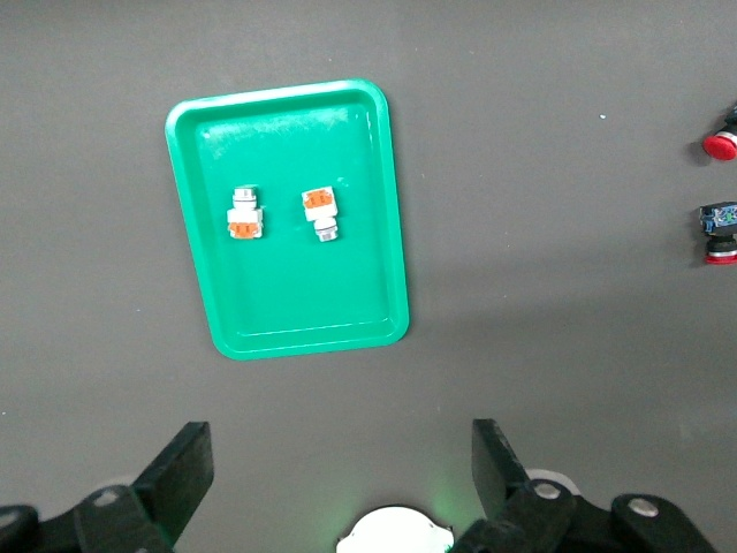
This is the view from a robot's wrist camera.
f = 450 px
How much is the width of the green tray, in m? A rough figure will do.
0.26 m
